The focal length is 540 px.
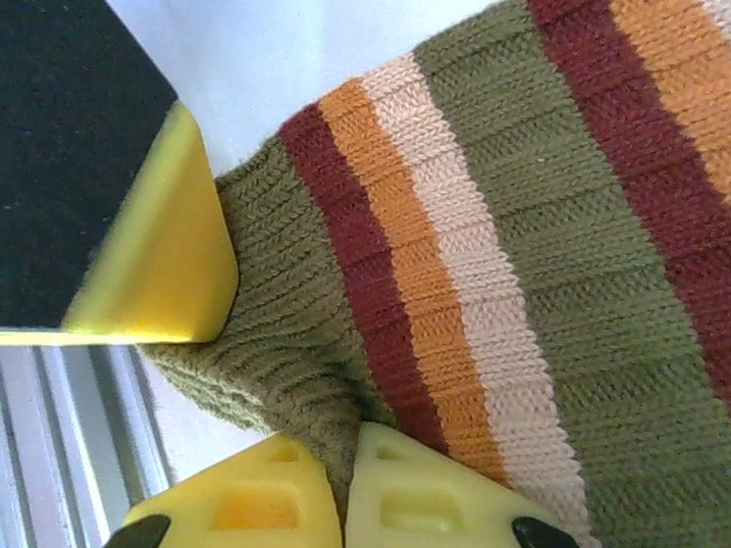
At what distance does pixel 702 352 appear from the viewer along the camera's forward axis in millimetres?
74

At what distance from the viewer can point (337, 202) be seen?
0.319 feet

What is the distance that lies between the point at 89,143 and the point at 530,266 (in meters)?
0.065

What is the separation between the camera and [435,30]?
105 millimetres

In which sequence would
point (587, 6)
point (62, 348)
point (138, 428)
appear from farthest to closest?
point (62, 348) → point (138, 428) → point (587, 6)

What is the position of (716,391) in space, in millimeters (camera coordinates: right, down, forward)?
(46, 15, 73)

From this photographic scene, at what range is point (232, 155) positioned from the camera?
134 millimetres

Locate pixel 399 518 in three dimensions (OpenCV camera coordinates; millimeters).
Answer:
(4, 33, 74)

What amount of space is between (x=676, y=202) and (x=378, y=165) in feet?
0.150

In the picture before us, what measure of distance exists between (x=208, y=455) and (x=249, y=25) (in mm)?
109

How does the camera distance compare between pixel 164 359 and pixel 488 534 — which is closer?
pixel 488 534

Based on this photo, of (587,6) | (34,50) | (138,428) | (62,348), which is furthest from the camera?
(62,348)

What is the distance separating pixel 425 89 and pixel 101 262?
60 millimetres

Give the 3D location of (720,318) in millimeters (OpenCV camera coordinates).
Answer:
(47, 6, 74)

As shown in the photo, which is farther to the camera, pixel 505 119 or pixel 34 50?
pixel 505 119

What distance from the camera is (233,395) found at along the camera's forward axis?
92 mm

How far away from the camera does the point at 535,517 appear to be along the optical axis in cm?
6.6

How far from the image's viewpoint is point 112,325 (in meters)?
0.066

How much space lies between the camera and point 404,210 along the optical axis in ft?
0.302

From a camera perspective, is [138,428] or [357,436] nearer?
[357,436]

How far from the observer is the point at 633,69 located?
0.267 ft

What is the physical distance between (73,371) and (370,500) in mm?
135

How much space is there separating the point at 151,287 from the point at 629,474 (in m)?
0.070
